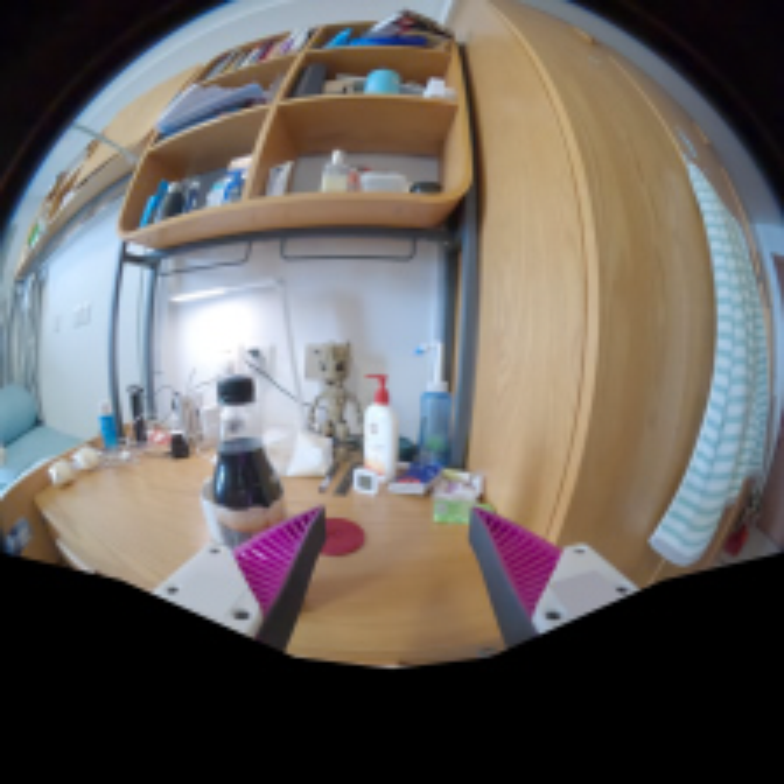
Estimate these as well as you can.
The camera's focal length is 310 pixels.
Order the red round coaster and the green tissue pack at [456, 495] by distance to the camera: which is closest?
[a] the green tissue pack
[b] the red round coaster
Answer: [b]
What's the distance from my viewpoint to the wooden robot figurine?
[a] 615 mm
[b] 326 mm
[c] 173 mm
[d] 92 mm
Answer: [a]
